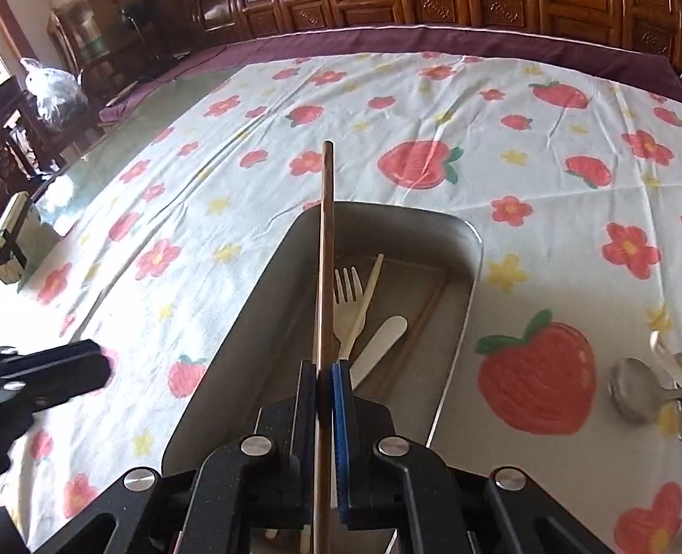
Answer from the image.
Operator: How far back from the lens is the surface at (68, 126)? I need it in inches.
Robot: 51.0
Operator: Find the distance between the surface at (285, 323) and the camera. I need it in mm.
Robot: 250
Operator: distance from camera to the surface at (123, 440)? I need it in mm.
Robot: 227
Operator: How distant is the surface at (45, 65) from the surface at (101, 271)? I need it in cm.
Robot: 189.9
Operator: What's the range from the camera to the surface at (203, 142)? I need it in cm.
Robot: 48.2
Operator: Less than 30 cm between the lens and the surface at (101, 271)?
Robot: no
